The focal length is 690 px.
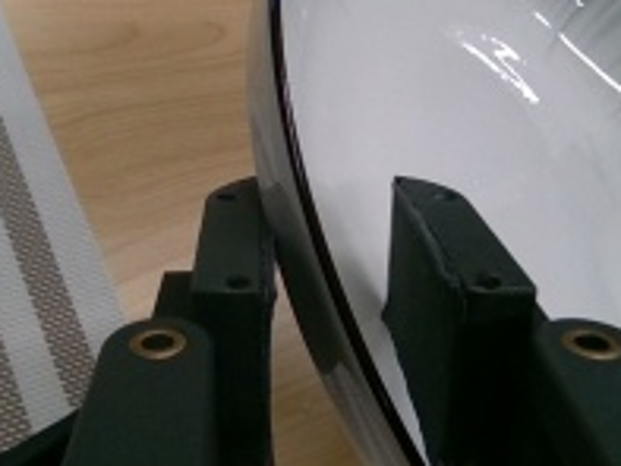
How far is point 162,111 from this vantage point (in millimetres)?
265

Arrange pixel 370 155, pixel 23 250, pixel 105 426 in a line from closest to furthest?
pixel 105 426, pixel 370 155, pixel 23 250

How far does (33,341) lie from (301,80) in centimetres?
11.9

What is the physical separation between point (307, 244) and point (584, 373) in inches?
1.29

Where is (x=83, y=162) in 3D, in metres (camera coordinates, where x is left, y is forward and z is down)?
(0.080, 0.234, -0.025)

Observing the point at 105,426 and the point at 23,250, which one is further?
the point at 23,250

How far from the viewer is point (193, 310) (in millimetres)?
77

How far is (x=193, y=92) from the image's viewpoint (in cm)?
27.8

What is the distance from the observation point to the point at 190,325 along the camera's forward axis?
0.073m

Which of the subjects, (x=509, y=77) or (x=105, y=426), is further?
(x=509, y=77)

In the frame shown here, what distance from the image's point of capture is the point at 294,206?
8.4cm

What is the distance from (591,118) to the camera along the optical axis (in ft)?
0.649

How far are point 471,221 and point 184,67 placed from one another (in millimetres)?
217

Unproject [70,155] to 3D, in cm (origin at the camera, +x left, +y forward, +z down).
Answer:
(8.4, 23.4, -2.7)

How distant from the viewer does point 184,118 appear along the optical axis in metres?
0.268

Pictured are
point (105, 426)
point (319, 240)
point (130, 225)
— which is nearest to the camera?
point (105, 426)

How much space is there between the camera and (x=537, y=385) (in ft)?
0.229

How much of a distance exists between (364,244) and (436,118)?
5.2 centimetres

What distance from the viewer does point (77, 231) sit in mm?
219

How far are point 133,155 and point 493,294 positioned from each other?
195mm

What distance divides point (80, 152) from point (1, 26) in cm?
6.2

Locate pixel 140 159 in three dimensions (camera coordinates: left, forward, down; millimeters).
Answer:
(63, 247, -27)

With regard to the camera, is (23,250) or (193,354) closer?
(193,354)
